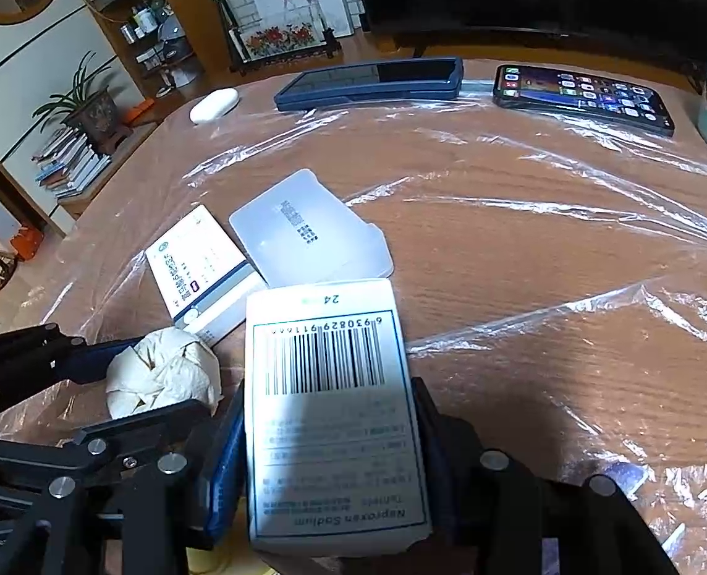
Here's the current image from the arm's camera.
Input: Find the real distance, not the image one, between the white Naproxen medicine box located at (330, 415) and the surface at (452, 209).
Options: 70.6 centimetres | 23.6 centimetres | 13.6 centimetres | 40.8 centimetres
Output: 13.6 centimetres
Input: Depth reading at the surface at (452, 209)?
Options: 36.7 centimetres | 70.4 centimetres | 19.2 centimetres
Output: 19.2 centimetres
Input: Give an estimate of the distance between the surface at (156, 196) and the surface at (188, 399).
Options: 12.5 centimetres | 23.0 centimetres
Output: 23.0 centimetres
Input: If I'm looking through this camera, how far away is the surface at (156, 196)?
Options: 17.0 centimetres | 50.2 centimetres | 29.2 centimetres
Output: 29.2 centimetres
Input: Give me the range from the camera to the surface at (208, 78).
Options: 77.1 centimetres | 149.1 centimetres
Output: 149.1 centimetres
